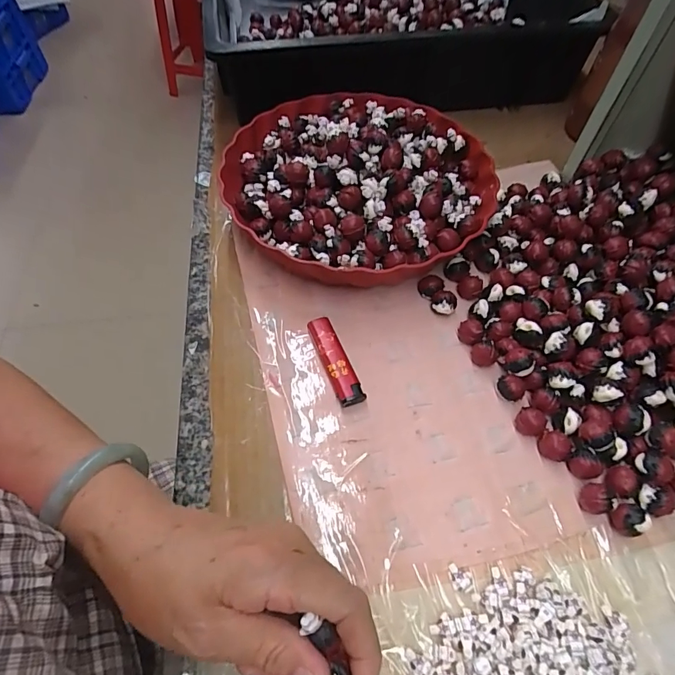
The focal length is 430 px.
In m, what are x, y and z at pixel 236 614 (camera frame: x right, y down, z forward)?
(-0.044, 0.119, 0.185)

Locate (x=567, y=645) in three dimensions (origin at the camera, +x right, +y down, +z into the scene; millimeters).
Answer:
(121, 163, 227)

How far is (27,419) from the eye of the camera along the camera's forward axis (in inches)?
9.82

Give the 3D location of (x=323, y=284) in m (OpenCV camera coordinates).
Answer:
(-0.012, -0.045, 0.368)

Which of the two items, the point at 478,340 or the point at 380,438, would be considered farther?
the point at 478,340

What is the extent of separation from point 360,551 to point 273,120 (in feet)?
1.334

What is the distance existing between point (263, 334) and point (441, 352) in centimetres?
14.4

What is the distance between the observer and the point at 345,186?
0.353m

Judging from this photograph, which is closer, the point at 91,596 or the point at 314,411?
the point at 91,596

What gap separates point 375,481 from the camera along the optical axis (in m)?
0.284

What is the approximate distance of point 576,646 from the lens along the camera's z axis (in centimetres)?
22.5

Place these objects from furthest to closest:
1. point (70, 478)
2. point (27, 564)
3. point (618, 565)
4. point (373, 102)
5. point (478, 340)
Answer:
point (373, 102) > point (478, 340) > point (618, 565) > point (70, 478) > point (27, 564)

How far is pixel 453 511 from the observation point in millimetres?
276

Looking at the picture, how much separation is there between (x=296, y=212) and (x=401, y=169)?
0.097 meters

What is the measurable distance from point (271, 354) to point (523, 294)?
21.3 cm

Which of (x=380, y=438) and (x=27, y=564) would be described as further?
(x=380, y=438)

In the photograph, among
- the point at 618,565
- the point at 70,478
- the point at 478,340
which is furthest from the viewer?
the point at 478,340

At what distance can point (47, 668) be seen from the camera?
0.528 ft

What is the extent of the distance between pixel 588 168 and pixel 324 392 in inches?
13.25

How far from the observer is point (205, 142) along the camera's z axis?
50.2cm

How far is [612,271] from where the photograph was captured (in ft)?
1.158

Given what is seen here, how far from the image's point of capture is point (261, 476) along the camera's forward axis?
0.944 feet

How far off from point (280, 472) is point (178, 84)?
247.2cm
